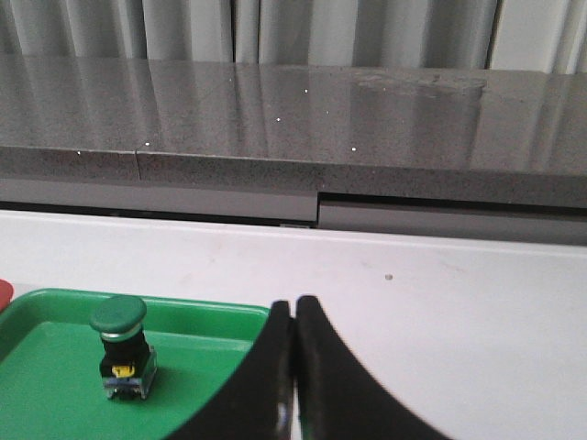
Input: Toward the green button @ x=121, y=312, does the green tray @ x=51, y=393 need to move up or down in the image?
Output: Up.
Input: Hey, can you tell me if the green button @ x=121, y=312 is wider than 47 mm? Return a boolean.
Output: False
